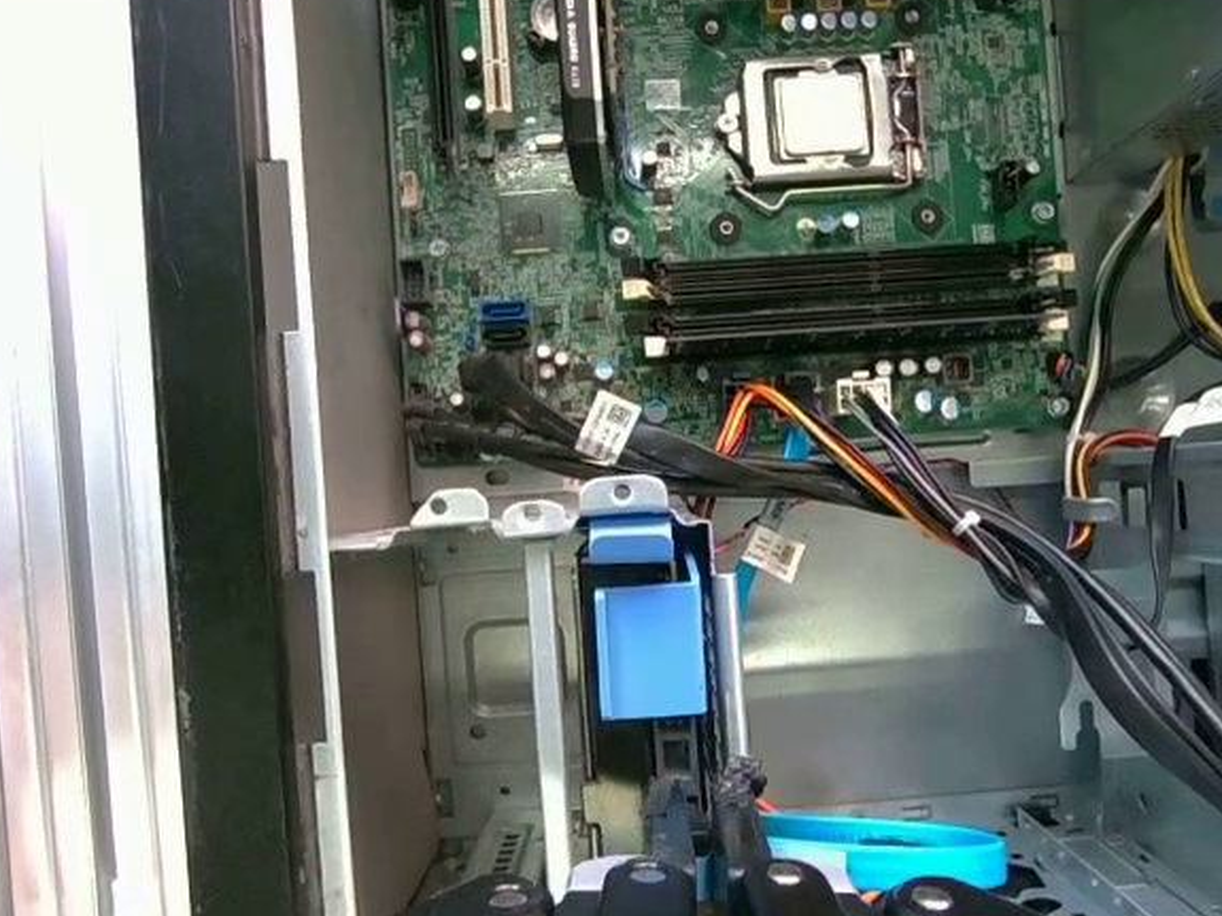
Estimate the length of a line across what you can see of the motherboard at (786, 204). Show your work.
Physical size ~ 24.4 cm
Endpoints: (396, 204), (1057, 204)
Size in pixels = 1057 - 396 = 661 px
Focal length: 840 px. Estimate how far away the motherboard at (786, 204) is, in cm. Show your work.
Depth = focal length * physical size / size in pixels = 840 * 24.4 / 661 = 31.0 cm
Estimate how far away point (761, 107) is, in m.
0.307
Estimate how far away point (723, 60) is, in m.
0.311
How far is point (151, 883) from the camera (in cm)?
31.9
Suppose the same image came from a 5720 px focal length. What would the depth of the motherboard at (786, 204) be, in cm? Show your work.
Depth = focal length * physical size / size in pixels = 5720 * 24.4 / 661 = 211.1 cm
